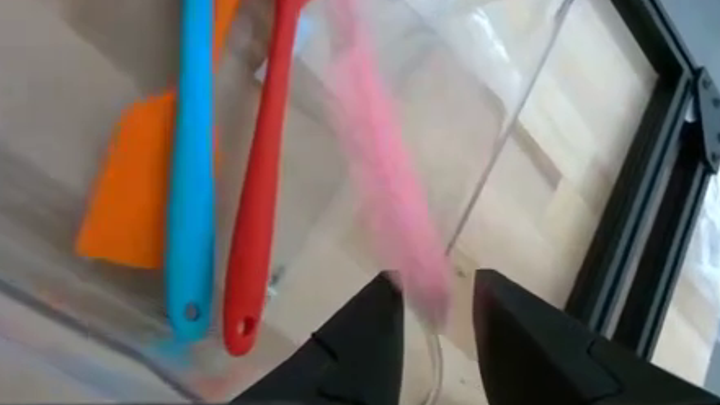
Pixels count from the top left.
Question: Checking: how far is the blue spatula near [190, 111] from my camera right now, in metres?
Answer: 0.187 m.

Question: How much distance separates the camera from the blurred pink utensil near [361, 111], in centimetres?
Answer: 24.9 cm.

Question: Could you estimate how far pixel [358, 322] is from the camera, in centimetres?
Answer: 8.0 cm.

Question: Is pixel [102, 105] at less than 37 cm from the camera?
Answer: Yes.

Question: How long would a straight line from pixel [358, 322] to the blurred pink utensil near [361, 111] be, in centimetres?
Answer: 17.9 cm.

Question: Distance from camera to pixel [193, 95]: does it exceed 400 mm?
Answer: No.

